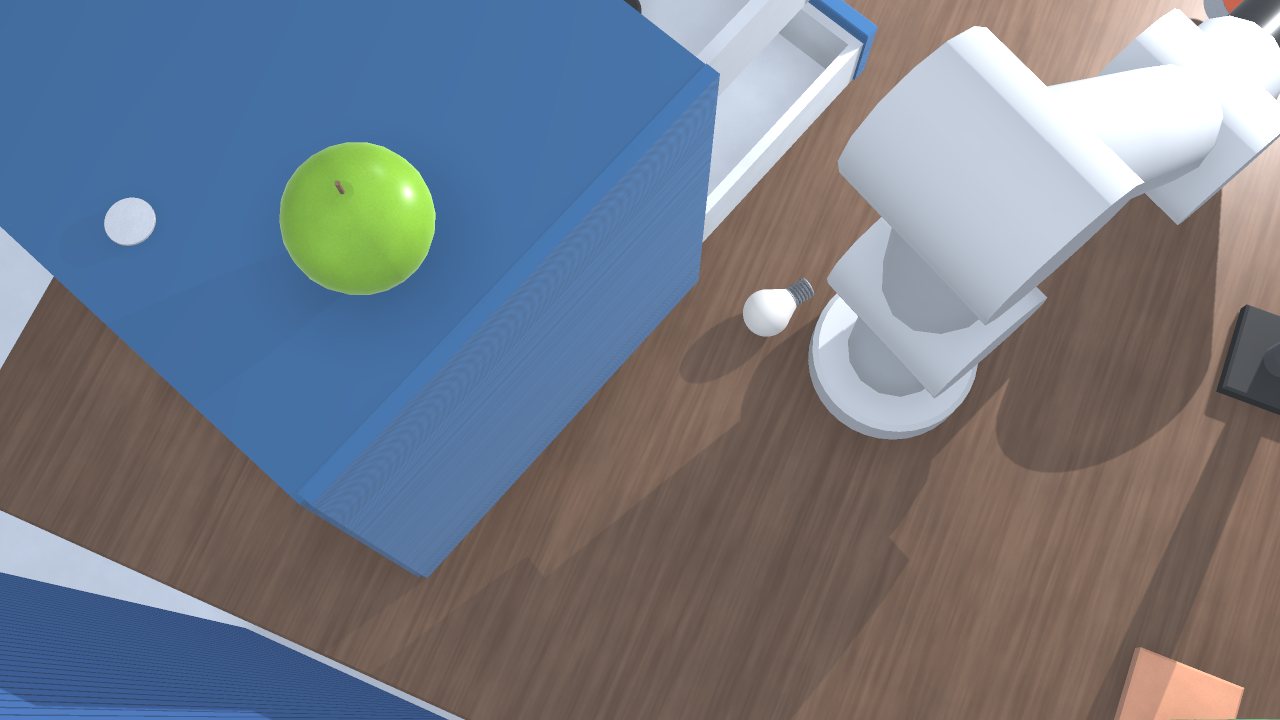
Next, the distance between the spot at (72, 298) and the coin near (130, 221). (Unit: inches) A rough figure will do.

15 inches.

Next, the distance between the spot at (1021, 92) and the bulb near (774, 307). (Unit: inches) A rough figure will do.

16 inches.

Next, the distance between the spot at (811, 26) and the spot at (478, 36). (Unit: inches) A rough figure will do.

15 inches.

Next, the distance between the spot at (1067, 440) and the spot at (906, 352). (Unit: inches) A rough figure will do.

9 inches.

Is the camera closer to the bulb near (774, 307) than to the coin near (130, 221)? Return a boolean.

False

